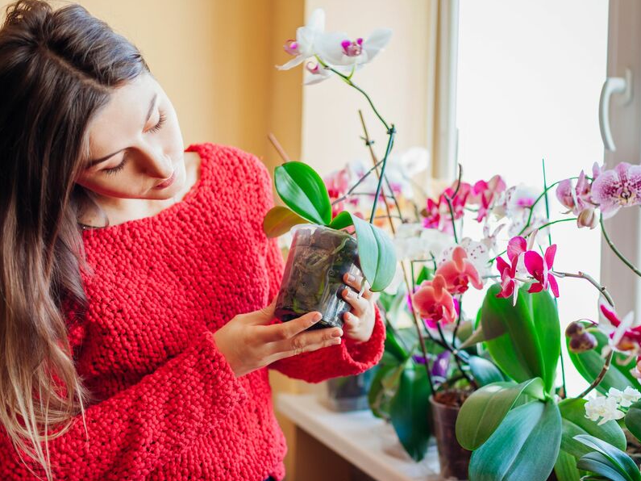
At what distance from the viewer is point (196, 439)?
2.97 feet

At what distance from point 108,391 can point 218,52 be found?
953 mm

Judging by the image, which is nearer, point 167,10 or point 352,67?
point 352,67

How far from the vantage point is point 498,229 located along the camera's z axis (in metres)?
0.95

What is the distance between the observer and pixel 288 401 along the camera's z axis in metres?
1.67

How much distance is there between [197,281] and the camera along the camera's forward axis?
99cm

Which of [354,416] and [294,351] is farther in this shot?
[354,416]

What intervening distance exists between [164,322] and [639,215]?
0.80 metres

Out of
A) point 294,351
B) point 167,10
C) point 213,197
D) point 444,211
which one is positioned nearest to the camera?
point 294,351

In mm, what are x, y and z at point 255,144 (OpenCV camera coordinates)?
(-169, -251, 1702)

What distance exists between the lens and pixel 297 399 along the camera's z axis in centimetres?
168

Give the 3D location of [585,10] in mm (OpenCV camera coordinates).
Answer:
(497, -431, 1209)

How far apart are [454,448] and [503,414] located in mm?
266

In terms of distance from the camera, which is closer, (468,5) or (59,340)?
(59,340)

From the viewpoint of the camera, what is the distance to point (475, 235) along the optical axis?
64.0 inches

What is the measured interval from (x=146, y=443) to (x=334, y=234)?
38 centimetres

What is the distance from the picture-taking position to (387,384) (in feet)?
4.24

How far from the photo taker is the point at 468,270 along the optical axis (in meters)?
0.88

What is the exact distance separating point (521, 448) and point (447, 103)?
1.09m

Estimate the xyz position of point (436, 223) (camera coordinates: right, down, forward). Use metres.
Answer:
(0.21, -0.03, 1.19)

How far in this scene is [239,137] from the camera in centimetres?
167

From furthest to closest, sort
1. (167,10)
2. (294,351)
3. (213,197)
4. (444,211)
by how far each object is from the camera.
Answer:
1. (167,10)
2. (444,211)
3. (213,197)
4. (294,351)

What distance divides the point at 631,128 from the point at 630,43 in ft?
0.48
